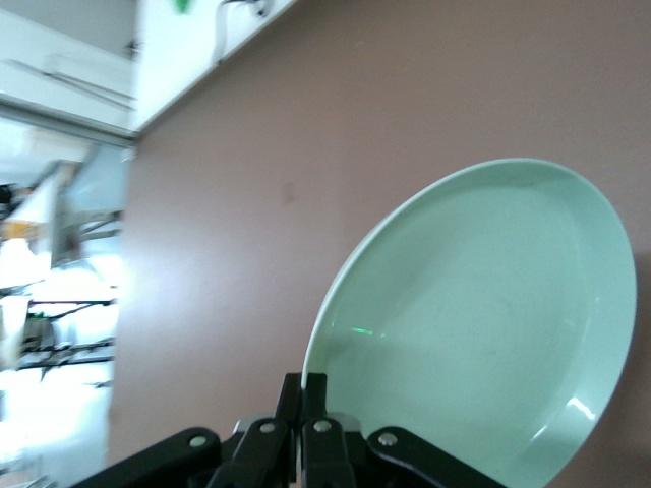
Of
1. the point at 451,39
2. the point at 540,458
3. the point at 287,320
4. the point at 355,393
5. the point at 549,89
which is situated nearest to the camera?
the point at 355,393

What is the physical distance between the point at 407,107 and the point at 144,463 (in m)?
0.375

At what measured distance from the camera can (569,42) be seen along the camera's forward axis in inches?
11.37

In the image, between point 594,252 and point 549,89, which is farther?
point 549,89

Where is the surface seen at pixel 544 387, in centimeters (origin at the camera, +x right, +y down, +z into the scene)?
(10.9, 7.1, 19.8)

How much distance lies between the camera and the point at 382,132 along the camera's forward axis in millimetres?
415

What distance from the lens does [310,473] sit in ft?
0.295

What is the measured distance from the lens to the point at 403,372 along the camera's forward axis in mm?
180

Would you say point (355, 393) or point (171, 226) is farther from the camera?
point (171, 226)

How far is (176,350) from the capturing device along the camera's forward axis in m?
0.736

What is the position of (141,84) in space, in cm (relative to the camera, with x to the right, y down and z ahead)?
(-52.5, -46.0, 109.8)

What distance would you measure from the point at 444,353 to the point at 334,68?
40.5 centimetres

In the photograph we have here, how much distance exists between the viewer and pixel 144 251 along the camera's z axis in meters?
0.916

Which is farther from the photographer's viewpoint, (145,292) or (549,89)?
(145,292)

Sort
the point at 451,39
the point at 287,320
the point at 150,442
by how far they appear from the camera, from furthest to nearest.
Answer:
the point at 150,442
the point at 287,320
the point at 451,39

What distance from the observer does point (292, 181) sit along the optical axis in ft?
1.711

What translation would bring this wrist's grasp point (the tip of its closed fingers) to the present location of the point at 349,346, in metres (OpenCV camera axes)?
(0.019, -0.021, 0.003)

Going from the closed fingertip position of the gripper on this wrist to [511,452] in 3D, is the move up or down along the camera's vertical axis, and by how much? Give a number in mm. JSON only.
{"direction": "down", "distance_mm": 42}

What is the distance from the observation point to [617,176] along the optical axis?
25.9 cm

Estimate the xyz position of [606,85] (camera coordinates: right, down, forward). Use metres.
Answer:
(0.191, -0.112, 0.269)

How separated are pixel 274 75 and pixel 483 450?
549 mm

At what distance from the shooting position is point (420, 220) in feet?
0.526

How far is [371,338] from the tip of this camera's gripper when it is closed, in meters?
0.038

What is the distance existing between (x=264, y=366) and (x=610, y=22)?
1.610 feet

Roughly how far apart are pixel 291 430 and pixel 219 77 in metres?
0.727

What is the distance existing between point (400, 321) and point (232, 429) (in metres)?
0.486

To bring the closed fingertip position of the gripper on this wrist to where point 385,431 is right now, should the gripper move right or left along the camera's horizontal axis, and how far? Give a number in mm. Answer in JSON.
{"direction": "right", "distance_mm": 26}
